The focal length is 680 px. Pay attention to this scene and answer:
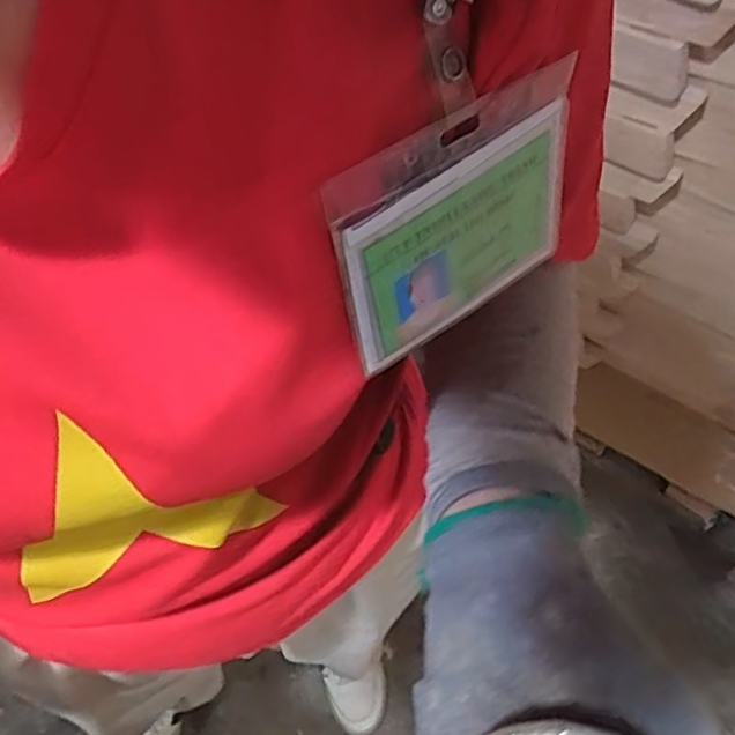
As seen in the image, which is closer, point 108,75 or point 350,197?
point 108,75

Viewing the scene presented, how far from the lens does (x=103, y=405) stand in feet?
0.679

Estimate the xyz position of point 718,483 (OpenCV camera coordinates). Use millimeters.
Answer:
(631, 209, 1222)

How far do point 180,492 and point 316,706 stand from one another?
1051mm

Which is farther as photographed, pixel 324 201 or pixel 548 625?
pixel 548 625

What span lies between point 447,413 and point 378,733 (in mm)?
1008

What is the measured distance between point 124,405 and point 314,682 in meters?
1.087

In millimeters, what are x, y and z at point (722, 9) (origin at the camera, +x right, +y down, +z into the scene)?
(401, -404, 766)

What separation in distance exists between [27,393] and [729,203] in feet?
3.262

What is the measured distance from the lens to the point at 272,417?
0.753 feet

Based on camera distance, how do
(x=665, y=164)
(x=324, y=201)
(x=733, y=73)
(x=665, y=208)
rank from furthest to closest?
(x=665, y=208), (x=665, y=164), (x=733, y=73), (x=324, y=201)

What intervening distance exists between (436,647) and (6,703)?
4.103ft

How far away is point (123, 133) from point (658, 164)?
2.947 feet

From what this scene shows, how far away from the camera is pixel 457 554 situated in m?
0.242

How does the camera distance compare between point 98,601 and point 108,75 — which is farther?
point 98,601

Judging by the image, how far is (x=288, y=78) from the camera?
0.592 ft

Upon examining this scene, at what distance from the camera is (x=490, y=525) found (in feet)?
0.796

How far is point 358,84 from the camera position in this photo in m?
0.185

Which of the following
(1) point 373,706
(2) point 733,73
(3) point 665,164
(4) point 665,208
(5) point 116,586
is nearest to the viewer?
(5) point 116,586

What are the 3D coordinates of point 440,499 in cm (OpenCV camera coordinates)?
(3.0, 5.3, 27.4)

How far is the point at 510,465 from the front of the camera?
26.3cm

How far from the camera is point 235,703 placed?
116.7 cm

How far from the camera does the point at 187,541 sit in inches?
11.66
